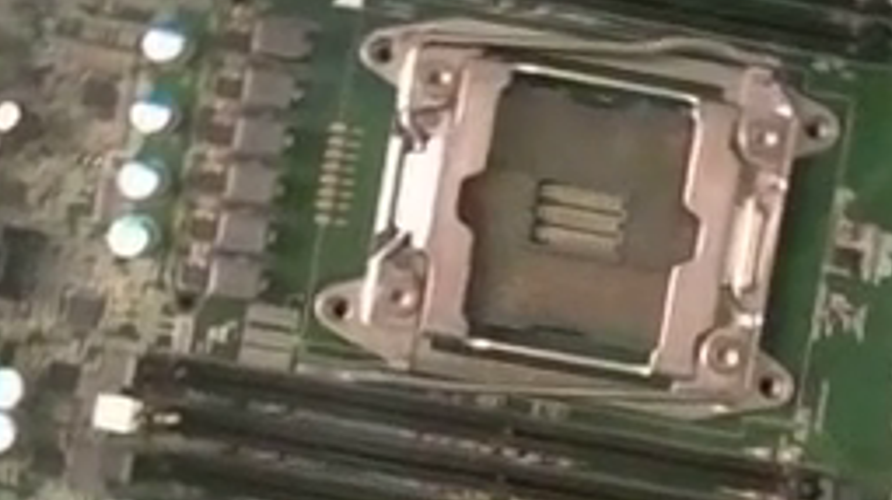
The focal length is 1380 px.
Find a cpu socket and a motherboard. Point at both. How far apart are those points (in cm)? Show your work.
Cpu socket: at (582, 197), depth: about 29.7 cm
Motherboard: at (480, 232), depth: about 29.5 cm
Difference in the image plane: about 2.3 cm
Depth difference = 29.7 - 29.5 = 0.2 cm
Straight-line distance = sqrt(difference in the image plane^2 + depth difference^2) = sqrt(2.3^2 + 0.2^2) = 2.3 cm
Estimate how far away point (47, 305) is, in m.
0.298
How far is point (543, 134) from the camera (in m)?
0.296
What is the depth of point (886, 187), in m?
0.299
